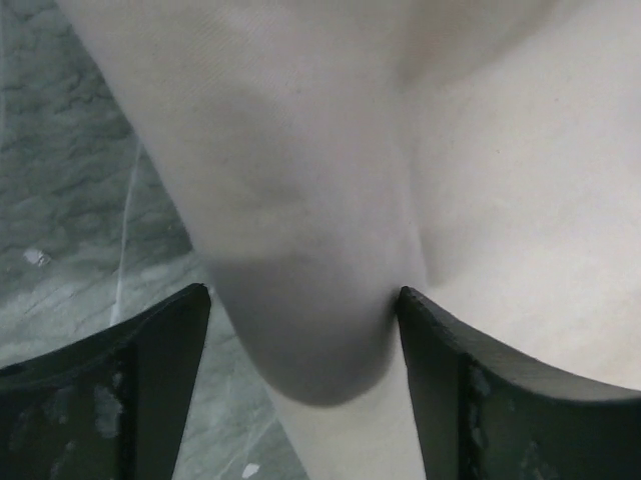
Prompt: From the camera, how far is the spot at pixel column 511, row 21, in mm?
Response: Roughly 161mm.

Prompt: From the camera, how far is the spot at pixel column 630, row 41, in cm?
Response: 18.8cm.

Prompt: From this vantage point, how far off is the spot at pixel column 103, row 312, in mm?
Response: Roughly 166mm.

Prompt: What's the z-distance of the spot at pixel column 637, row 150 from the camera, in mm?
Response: About 215mm from the camera.

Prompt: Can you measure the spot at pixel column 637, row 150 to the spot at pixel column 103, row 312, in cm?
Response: I'd say 25.9cm.

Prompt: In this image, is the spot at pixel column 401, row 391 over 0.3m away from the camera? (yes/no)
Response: No.

